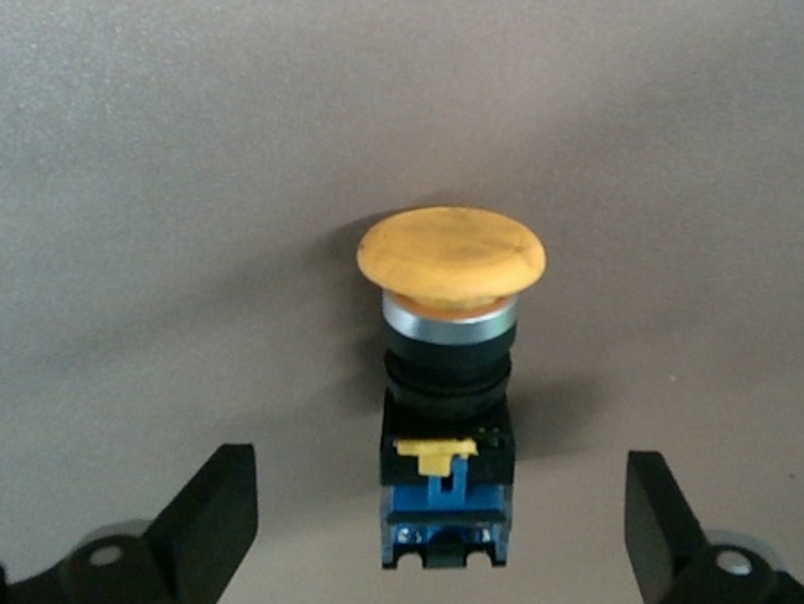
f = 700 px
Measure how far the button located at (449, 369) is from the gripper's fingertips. ~4.1 cm
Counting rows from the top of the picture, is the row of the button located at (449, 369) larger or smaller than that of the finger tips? smaller
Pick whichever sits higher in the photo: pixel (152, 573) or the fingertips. the fingertips
